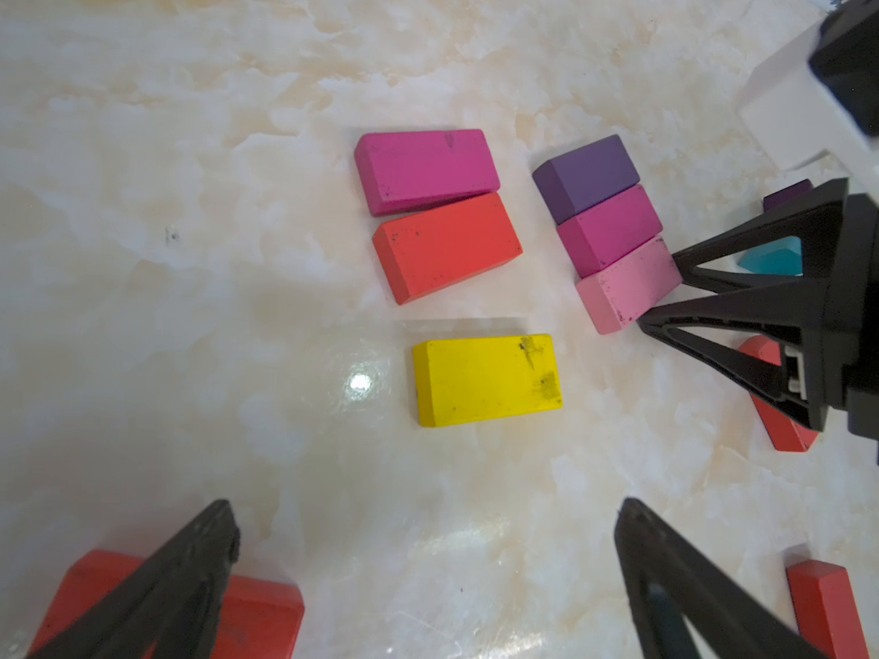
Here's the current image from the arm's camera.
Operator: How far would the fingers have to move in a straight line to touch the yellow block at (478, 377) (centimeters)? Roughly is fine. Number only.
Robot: 6
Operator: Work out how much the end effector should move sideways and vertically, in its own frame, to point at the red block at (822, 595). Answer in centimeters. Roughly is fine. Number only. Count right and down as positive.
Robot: 20, 13
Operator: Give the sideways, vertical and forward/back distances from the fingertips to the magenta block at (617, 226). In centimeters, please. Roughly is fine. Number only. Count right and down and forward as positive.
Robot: 10, -3, 14
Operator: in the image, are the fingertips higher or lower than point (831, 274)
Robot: lower
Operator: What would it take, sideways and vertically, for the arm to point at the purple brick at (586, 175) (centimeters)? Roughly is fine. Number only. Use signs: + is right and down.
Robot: 8, -5
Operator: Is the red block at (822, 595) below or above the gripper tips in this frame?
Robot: below
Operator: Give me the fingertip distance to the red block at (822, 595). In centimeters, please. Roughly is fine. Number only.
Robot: 25
